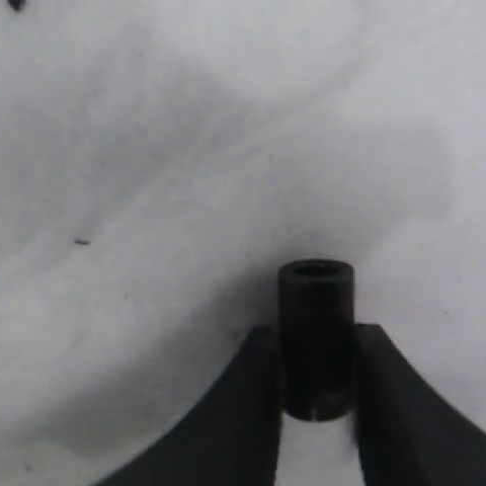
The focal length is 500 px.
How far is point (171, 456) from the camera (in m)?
0.068
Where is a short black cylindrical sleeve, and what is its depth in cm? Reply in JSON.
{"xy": [316, 300], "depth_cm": 10.5}
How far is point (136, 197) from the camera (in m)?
0.107
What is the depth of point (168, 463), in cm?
6.6
